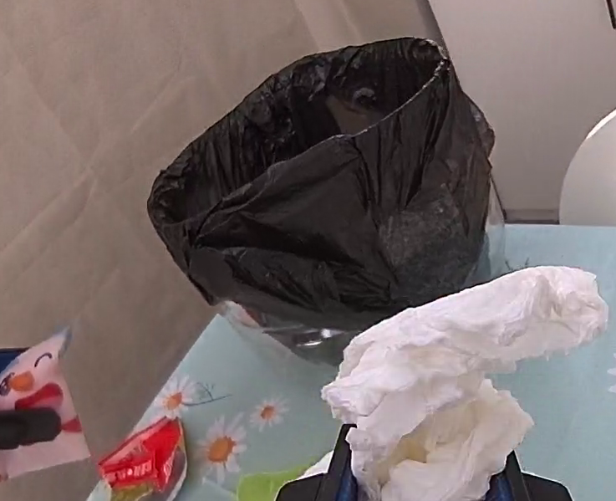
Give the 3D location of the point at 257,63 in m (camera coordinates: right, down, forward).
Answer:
(-0.099, -0.329, 0.872)

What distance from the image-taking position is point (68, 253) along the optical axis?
25.63 inches

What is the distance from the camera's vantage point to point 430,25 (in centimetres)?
127.8

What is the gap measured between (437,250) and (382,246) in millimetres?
35

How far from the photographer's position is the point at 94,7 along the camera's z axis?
654mm

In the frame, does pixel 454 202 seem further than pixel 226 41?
No

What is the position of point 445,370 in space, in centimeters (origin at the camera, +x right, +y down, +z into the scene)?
(2.8, 2.5, 10.2)

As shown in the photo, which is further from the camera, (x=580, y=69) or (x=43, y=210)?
(x=580, y=69)

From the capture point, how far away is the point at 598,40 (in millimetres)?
1031

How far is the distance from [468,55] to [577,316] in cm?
136.2

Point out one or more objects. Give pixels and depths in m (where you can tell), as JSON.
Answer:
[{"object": "red packet", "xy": [143, 468], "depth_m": 0.417}, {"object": "green cup", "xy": [266, 482]}, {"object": "bin", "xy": [333, 193], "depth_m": 0.266}]

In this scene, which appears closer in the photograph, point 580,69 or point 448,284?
point 448,284

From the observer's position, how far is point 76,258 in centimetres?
65.9

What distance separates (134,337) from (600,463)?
642mm

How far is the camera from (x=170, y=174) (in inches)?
16.05

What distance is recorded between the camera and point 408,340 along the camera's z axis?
105 millimetres

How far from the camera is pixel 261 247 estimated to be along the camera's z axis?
272mm

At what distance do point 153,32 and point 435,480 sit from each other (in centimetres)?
79.0
